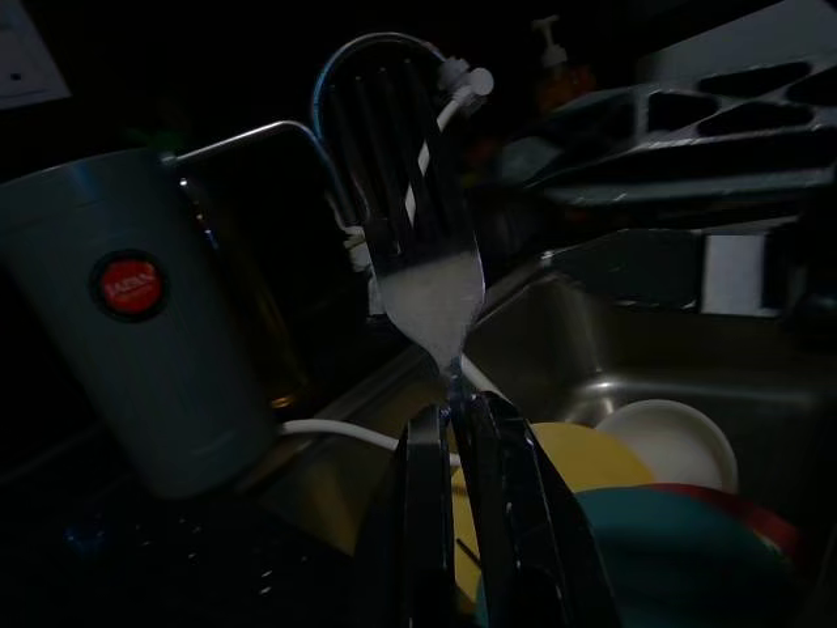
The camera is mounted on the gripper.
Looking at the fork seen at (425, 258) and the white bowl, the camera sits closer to the fork.
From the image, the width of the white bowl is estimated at 74 mm.
